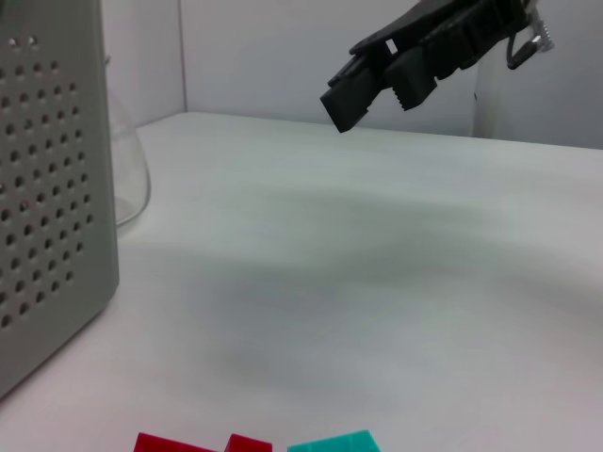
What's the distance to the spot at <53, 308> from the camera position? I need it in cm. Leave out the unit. 25.3
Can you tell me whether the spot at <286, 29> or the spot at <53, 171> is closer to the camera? spot at <53, 171>
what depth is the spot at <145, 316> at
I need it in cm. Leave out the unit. 30.7
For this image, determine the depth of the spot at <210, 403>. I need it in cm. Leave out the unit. 24.5
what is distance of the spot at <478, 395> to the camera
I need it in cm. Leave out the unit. 25.3
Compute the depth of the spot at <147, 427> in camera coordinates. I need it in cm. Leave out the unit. 23.2
